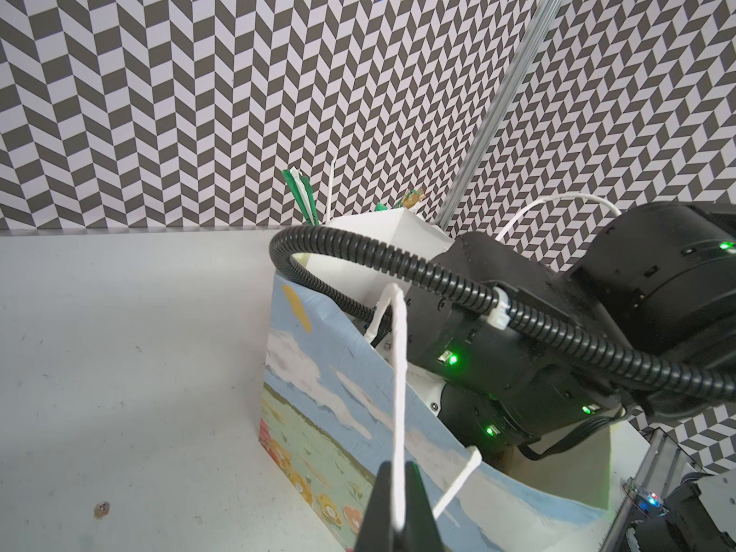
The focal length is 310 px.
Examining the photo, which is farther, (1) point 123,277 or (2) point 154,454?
(1) point 123,277

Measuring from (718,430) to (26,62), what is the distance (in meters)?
1.182

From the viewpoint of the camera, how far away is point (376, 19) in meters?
0.554

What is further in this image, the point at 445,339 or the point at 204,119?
the point at 204,119

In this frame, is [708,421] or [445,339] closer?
[445,339]

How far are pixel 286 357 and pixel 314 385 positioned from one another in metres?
0.028

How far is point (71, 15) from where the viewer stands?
39.3cm

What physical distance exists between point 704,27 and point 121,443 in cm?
102.2

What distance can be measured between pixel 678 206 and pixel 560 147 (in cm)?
70.3

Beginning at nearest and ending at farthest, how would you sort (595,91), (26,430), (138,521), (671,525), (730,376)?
(730,376), (138,521), (26,430), (671,525), (595,91)

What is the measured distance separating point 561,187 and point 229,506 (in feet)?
2.795

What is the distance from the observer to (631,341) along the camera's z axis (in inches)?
5.15

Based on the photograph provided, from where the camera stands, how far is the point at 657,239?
0.136 metres

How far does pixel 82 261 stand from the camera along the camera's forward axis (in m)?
0.453

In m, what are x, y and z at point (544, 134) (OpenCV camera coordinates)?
(0.435, -0.322, 0.752)

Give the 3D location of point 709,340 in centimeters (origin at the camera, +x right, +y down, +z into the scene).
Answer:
(13.0, 2.2, 10.6)

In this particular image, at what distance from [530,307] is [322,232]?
0.089 m

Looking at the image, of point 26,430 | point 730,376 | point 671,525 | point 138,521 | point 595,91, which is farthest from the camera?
point 595,91

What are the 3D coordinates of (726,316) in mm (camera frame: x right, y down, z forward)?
(134, 13, 104)

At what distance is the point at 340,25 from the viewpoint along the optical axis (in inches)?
20.94

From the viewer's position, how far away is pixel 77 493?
0.902ft

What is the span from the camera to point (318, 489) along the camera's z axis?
279 mm

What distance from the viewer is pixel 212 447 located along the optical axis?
0.328m
